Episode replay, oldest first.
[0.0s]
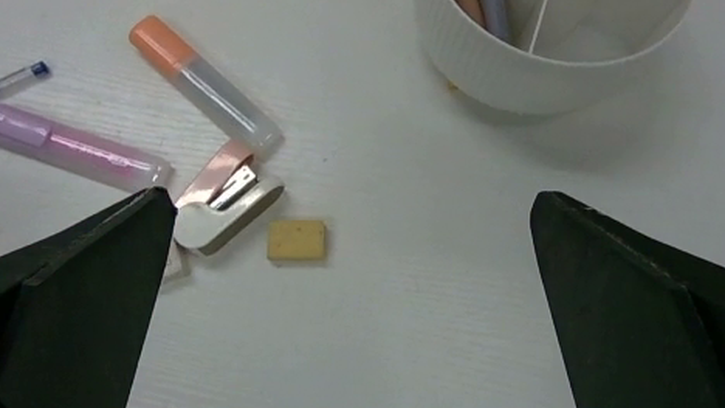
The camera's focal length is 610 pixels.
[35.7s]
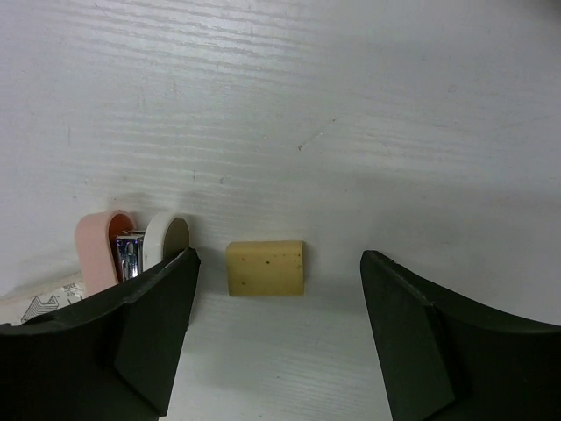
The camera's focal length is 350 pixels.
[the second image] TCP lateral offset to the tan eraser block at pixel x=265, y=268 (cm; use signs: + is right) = -0.5
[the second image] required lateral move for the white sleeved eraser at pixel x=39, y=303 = left
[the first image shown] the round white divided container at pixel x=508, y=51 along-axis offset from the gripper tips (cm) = 14.2
